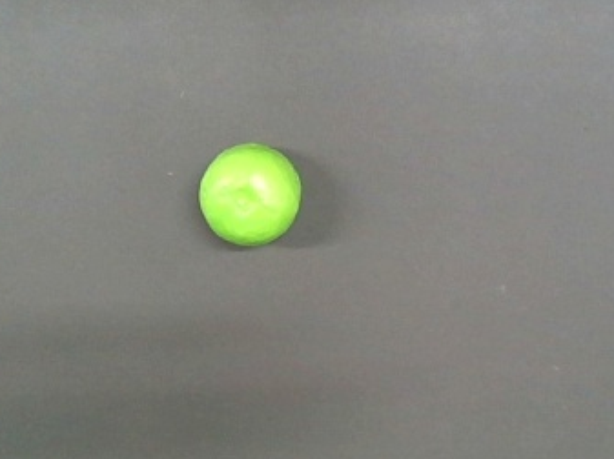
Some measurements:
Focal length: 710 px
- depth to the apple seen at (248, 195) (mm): 511
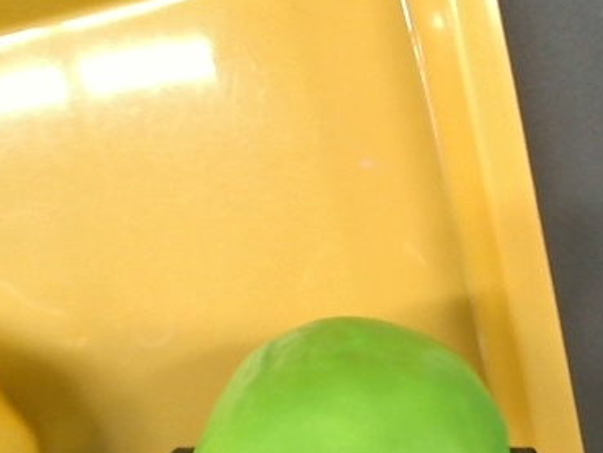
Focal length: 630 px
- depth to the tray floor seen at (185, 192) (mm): 223
